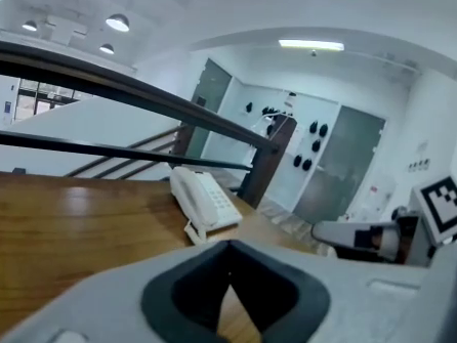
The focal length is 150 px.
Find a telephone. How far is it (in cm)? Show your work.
Position in the image: (205, 200)
Edge pixels: (182, 167), (217, 231)
Size in the image = √((217 - 182)² + (231 - 167)²) = 73 px
True size ≈ 25.7 cm
Distance from the camera = focal length × true size / size in the image = 150 × 25.7 / 73 = 52.8 cm
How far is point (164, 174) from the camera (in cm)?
228.4
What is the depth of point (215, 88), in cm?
403.7
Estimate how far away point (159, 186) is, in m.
0.596
